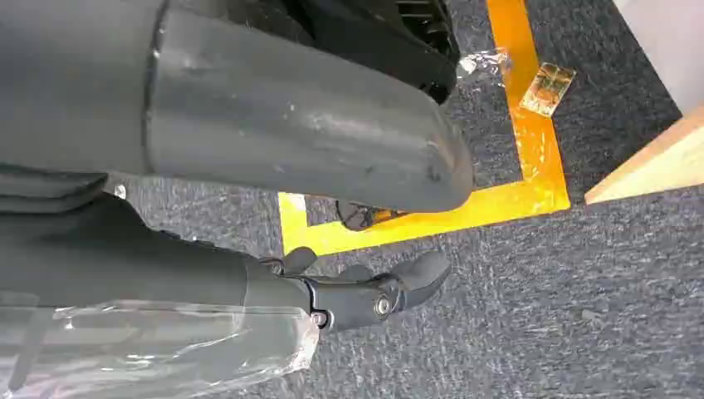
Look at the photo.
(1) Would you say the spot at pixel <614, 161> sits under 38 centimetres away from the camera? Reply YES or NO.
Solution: NO.
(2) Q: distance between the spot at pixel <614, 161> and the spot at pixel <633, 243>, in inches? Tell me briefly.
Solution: From the spot at pixel <614, 161> to the spot at pixel <633, 243> it is 5.8 inches.
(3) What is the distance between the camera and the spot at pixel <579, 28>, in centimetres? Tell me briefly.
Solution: Along the camera's viewing axis, the spot at pixel <579, 28> is 69.4 centimetres out.
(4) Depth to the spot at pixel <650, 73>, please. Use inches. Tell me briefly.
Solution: In this image, the depth of the spot at pixel <650, 73> is roughly 25.3 inches.
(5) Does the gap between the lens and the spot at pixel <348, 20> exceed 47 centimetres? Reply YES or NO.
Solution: NO.
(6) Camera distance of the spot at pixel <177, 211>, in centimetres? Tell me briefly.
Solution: In this image, the depth of the spot at pixel <177, 211> is roughly 91.3 centimetres.
